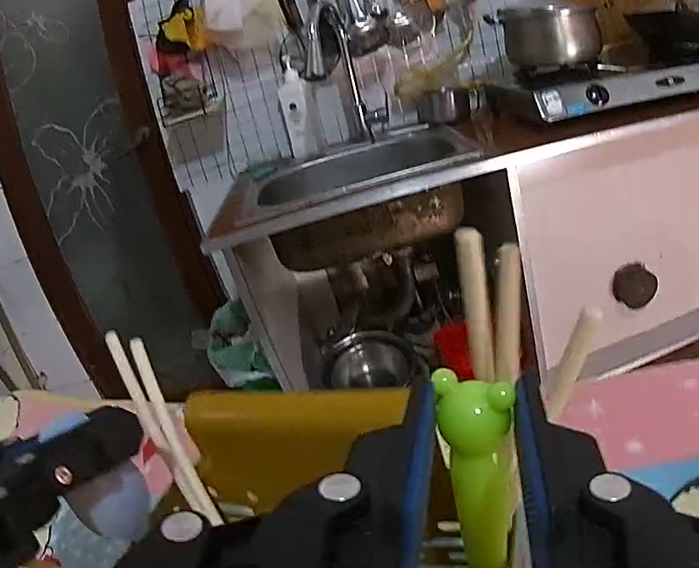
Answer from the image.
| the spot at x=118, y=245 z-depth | 1.59 m |
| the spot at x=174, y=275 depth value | 1.64 m |
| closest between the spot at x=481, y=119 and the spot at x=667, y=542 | The spot at x=667, y=542 |
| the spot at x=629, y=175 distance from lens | 1.05 m |
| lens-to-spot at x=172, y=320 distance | 1.70 m |
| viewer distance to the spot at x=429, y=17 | 1.29 m |
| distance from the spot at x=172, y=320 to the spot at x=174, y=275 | 0.16 m |
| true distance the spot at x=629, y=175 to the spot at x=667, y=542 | 1.18 m |
